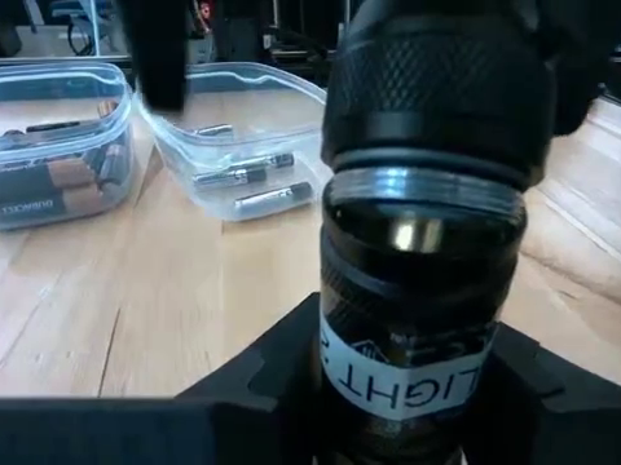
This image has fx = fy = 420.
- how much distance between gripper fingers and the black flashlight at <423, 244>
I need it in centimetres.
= 5.9
